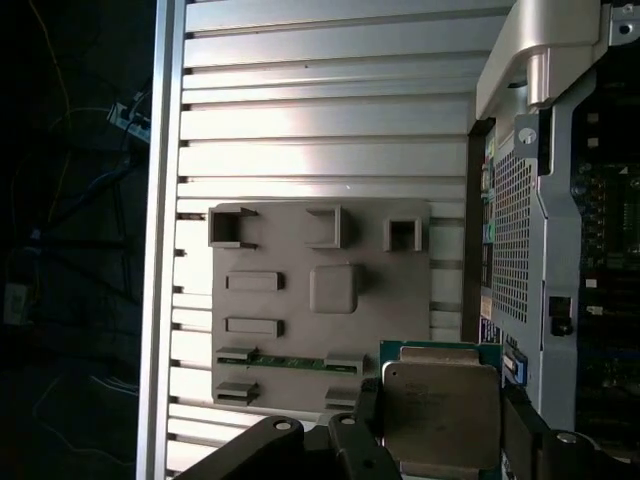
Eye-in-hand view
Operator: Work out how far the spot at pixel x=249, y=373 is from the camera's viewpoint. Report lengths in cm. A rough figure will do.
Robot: Approx. 38 cm
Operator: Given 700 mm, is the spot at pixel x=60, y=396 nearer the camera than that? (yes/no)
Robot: No
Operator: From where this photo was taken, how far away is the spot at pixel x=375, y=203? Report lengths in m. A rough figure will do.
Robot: Approx. 0.37 m
